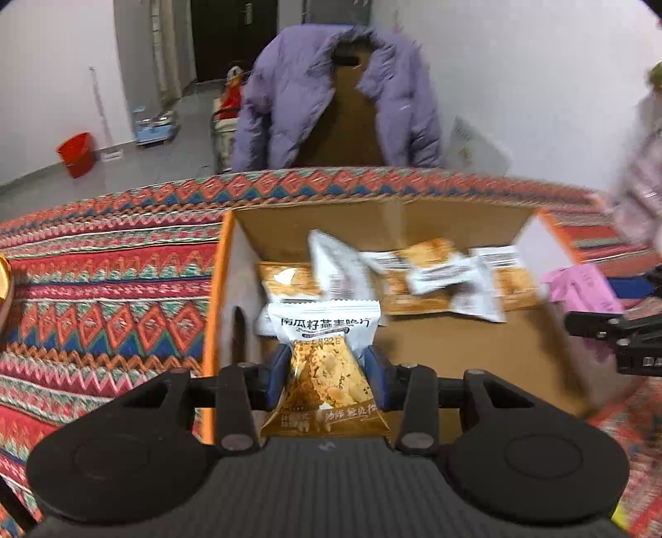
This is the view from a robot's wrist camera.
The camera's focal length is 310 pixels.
the spot at <162, 247> vs the spot at <537, 142> nearer camera = The spot at <162, 247>.
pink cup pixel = Not in the image.
deeper of the spot at <401, 294> and the white-and-gold crisp packet @ <325, 373> = The spot at <401, 294>.
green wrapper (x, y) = Not visible.
